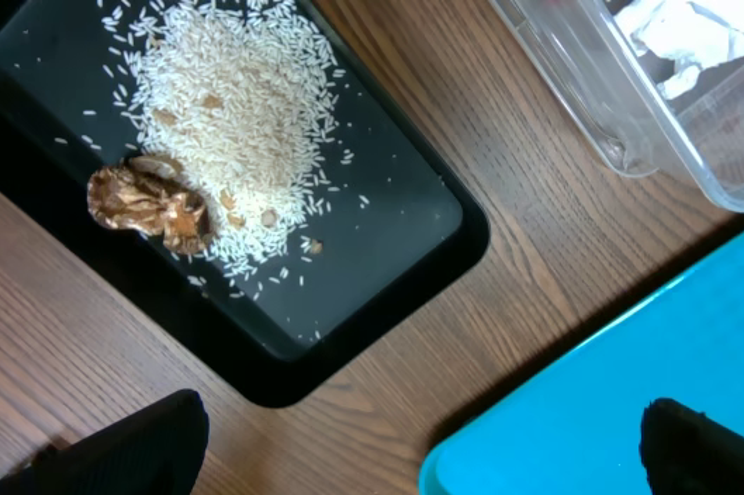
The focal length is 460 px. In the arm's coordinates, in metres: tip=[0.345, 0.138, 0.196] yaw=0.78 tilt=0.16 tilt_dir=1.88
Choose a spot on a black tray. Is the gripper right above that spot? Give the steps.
Black tray: pixel (404, 245)
Spot straight below the gripper: (403, 208)
Gap right in the picture ≈ 0.000 m
Gap up in the picture ≈ -0.024 m
Picture right, in the arm's axes = (cos(yaw), sin(yaw)) = (cos(0.78), sin(0.78)) = (0.711, 0.703)
Picture up, in the arm's axes = (-sin(yaw), cos(yaw)) = (-0.703, 0.711)
Move = gap right × picture right + gap up × picture up = 0.000 × (0.711, 0.703) + (-0.024) × (-0.703, 0.711) = (0.017, -0.017) m
Target = tip + move = (0.345, 0.138) + (0.017, -0.017) = (0.362, 0.121) m
Length of the move = √(0.017² + (-0.017)²) = 0.024 m
Lined up (within 0.02 m)? 0.024 ≥ 0.02, so no
